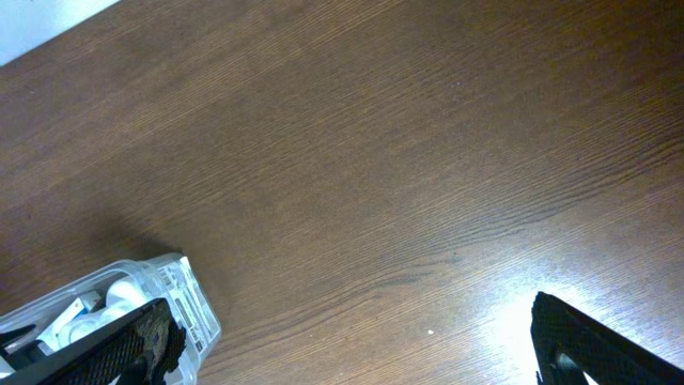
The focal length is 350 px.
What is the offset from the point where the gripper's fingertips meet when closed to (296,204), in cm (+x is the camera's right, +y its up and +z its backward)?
(-4.6, 2.0, -28.6)

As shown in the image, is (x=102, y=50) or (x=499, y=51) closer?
(x=499, y=51)

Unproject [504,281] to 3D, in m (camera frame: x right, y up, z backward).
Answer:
(0.179, -0.097, -0.371)

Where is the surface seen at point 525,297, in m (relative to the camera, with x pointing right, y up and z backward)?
(0.201, -0.115, -0.371)

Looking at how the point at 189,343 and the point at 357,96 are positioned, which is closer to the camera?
the point at 189,343

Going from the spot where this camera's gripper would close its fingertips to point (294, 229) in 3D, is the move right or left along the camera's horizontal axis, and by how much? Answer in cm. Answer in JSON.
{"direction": "left", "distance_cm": 4.9}

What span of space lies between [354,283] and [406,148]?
15.8 cm

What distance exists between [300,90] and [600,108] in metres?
0.32

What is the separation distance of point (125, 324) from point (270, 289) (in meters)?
0.32

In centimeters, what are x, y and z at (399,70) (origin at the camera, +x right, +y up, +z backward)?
(6.4, 12.9, -36.9)

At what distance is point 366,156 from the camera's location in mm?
375

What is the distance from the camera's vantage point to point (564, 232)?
0.37 m

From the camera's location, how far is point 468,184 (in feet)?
1.21

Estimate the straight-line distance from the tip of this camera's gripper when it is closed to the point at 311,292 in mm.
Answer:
301

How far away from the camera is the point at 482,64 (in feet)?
1.19

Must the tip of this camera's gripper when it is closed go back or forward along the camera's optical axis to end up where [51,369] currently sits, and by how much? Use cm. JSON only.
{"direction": "back", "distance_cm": 3.5}

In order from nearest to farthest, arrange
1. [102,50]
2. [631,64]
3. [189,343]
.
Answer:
[189,343] → [631,64] → [102,50]

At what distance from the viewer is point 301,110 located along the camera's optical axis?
0.38m

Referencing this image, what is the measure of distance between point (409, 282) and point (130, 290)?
26.8cm

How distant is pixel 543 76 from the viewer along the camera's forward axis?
1.184 ft

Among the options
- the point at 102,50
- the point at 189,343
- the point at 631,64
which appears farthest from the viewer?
the point at 102,50

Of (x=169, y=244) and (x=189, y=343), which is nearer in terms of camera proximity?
(x=189, y=343)

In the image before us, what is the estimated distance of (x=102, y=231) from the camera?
0.40 metres

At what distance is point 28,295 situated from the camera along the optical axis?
1.324 ft

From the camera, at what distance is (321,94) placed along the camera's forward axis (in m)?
0.38

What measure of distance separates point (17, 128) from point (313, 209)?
0.36 meters

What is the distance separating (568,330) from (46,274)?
0.51 metres
